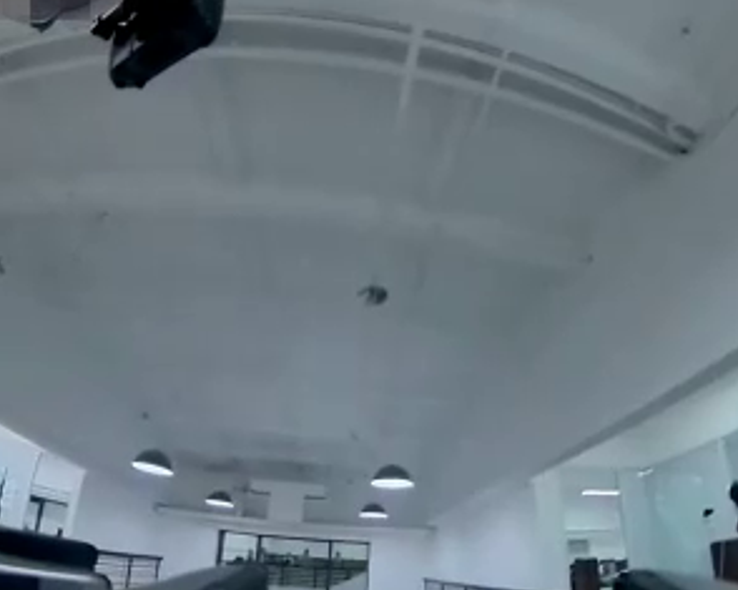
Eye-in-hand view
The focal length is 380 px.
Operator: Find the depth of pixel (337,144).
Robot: 2.53 metres
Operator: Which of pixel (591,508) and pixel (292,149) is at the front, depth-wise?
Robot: pixel (292,149)
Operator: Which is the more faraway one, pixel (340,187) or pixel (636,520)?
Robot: pixel (636,520)
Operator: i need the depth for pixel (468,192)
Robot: 2.69 metres
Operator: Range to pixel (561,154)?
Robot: 2.31 metres
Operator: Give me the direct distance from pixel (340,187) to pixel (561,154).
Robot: 1.52 metres
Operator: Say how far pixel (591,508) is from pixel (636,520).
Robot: 0.59 metres
